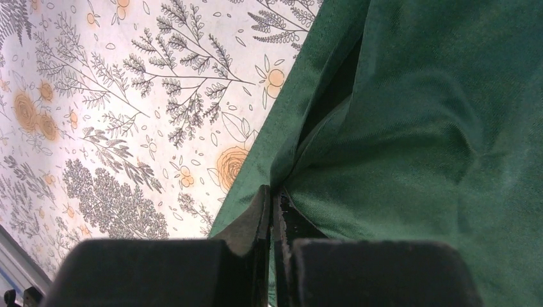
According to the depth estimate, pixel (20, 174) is 14 inches from the camera.
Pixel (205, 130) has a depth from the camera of 8 inches.
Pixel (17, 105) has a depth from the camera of 12 inches.
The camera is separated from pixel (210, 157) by 8 inches.
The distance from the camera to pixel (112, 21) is 8 inches.
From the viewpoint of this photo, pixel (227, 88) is 7 inches away.
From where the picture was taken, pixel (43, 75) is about 11 inches away.
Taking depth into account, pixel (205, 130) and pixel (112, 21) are 5 inches apart.
